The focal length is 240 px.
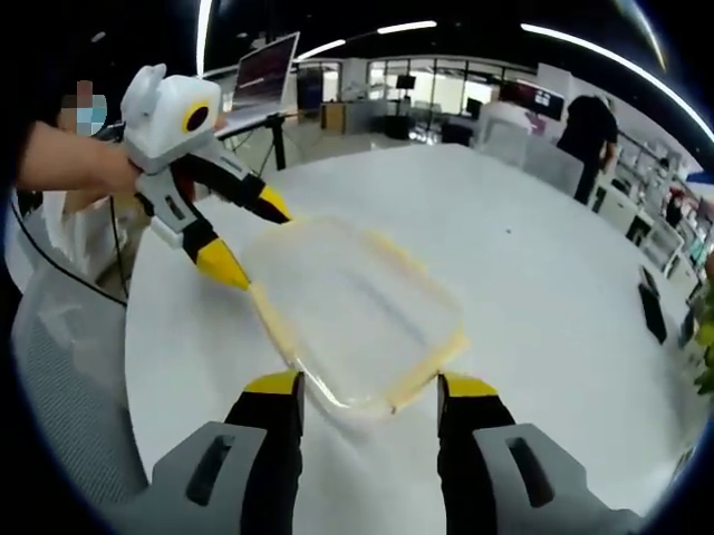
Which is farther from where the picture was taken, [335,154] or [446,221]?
[335,154]

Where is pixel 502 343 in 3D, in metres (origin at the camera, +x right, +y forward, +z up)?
(0.135, 0.200, -0.072)

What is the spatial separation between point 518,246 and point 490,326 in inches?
7.26

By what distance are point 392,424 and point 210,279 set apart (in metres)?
0.262

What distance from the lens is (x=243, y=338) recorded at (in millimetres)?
198

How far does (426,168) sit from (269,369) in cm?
57.6

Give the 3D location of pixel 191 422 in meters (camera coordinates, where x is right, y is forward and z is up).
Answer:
(-0.150, 0.128, -0.130)

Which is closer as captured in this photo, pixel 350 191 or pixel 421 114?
pixel 350 191

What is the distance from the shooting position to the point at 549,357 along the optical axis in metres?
0.183

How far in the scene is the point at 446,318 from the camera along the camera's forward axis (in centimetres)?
22.0

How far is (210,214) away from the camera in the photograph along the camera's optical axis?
1.236 ft

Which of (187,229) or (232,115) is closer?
(187,229)

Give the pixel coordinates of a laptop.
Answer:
(268, 78)

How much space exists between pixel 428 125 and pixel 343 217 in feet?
15.972

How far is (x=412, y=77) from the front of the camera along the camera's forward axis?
3619mm

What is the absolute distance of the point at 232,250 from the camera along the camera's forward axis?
0.963 feet

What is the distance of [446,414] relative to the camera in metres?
0.073

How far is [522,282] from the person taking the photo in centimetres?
26.4
